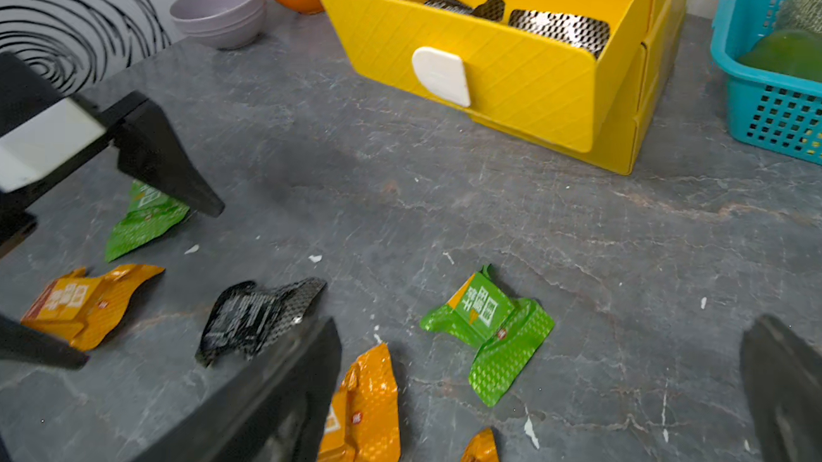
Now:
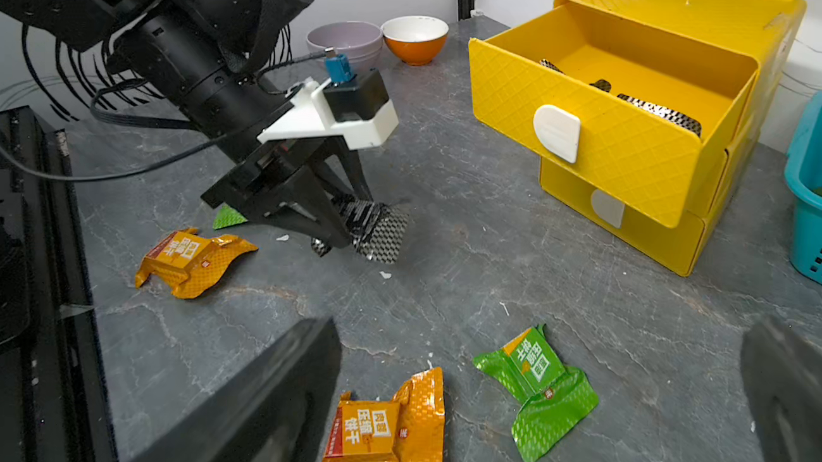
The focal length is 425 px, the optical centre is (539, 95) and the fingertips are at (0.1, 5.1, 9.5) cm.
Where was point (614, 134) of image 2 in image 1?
[503, 65]
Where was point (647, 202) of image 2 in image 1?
[556, 131]
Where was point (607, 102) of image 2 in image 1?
[486, 31]
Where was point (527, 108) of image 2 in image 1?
[405, 54]
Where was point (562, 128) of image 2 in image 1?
[445, 71]
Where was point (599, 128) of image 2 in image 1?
[486, 62]
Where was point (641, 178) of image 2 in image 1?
[542, 108]
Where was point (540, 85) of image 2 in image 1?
[409, 25]
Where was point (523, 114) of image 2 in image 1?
[404, 62]
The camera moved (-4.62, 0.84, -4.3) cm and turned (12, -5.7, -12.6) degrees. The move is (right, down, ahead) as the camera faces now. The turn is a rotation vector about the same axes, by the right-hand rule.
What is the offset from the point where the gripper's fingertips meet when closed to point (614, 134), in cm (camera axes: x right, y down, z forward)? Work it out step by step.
In image 1: (503, 65)
Lens distortion: small
With the camera's turn undone = (503, 65) rotated by (-12, 5.7, 12.6) degrees = (543, 151)
Parallax in x = 543 - 614 = -71 px
Pixels from centre = 543 - 539 = 4 px
Depth = (focal length · move right - pixels from centre · move ahead) / parallax = (425 · (-4.62) - 4 · (-4.3)) / (-71) = (-1963.5 - (-17.2)) / (-71) = -1946.3 / (-71) = 27.4 cm
Right of the camera ≈ 4.8 cm
Down from the camera ≈ 2.3 cm
Offset = (right, down, depth) - fingertips = (4.8, 2.3, 27.4) - (0.1, 5.1, 9.5) = (4.7, -2.8, 17.9) cm
Between the fingers? no
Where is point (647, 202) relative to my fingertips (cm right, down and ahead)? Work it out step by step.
In image 1: (556, 131)
Lens distortion: small
With the camera's turn undone = (556, 131) rotated by (-12, 5.7, 12.6) degrees = (581, 232)
Parallax in x = 581 - 647 = -66 px
Pixels from centre = 581 - 539 = 42 px
Depth = (focal length · move right - pixels from centre · move ahead) / parallax = (425 · (-4.62) - 42 · (-4.3)) / (-66) = (-1963.5 - (-180.6)) / (-66) = -1782.9 / (-66) = 27.0 cm
Right of the camera ≈ 6.9 cm
Down from the camera ≈ 6.4 cm
Offset = (right, down, depth) - fingertips = (6.9, 6.4, 27.0) - (0.1, 5.1, 9.5) = (6.8, 1.3, 17.5) cm
Between the fingers? no
